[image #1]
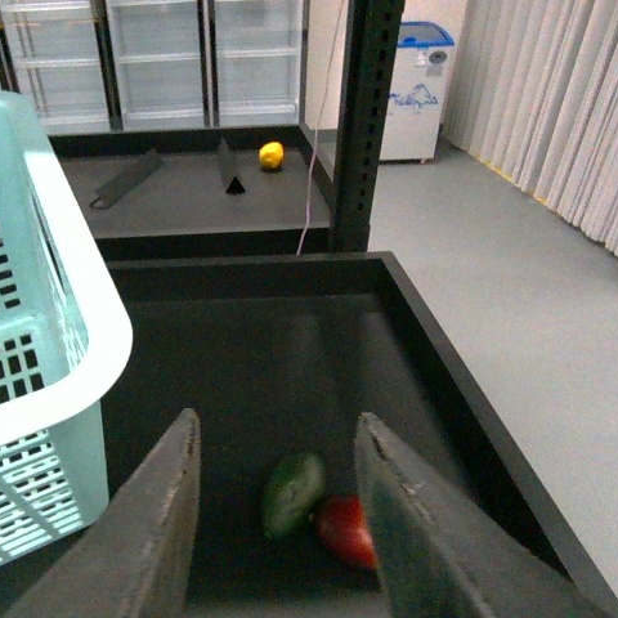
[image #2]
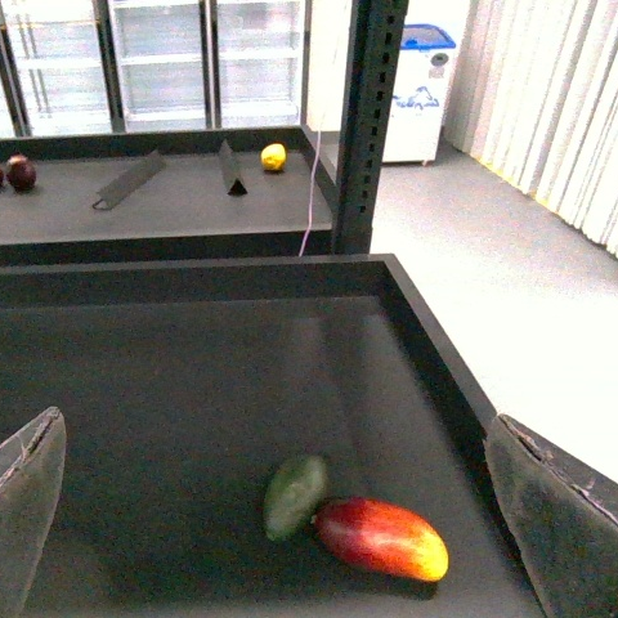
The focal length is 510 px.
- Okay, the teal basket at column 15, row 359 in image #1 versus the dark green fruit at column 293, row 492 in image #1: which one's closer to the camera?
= teal basket
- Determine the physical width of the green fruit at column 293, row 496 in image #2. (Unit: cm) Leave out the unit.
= 5.2
